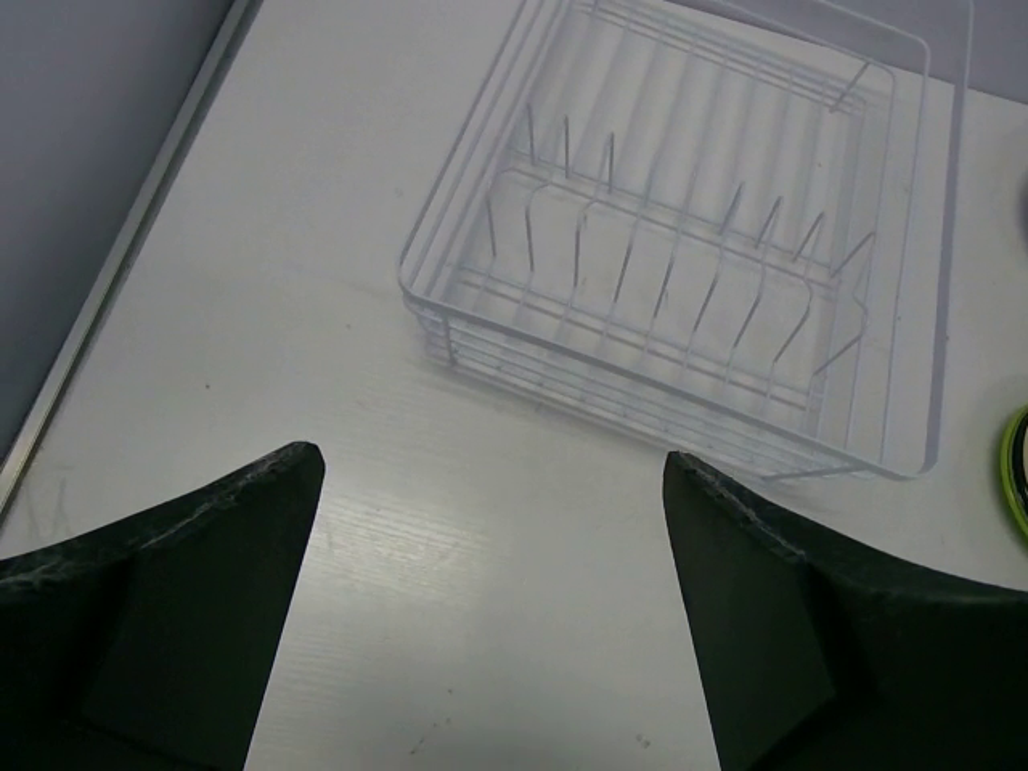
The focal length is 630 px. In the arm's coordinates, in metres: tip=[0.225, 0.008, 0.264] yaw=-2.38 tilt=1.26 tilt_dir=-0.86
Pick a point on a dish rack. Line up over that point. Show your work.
Dish rack: pixel (680, 240)
Where the gripper would land: (440, 571)
Gap right in the image ≈ 0.170 m
Gap up in the image ≈ 0.252 m
Image right, in the arm's axes = (cos(yaw), sin(yaw)) = (cos(-2.38), sin(-2.38)) = (-0.724, -0.690)
Image up, in the arm's axes = (-sin(yaw), cos(yaw)) = (0.690, -0.724)
Move = gap right × image right + gap up × image up = 0.170 × (-0.724, -0.690) + 0.252 × (0.690, -0.724) = (0.051, -0.300) m
Target = tip + move = (0.225, 0.008) + (0.051, -0.300) = (0.276, -0.292) m
Length of the move = √(0.051² + (-0.300)²) = 0.304 m
Lined up before the move (within 0.02 m)? 0.304 ≥ 0.02, so no
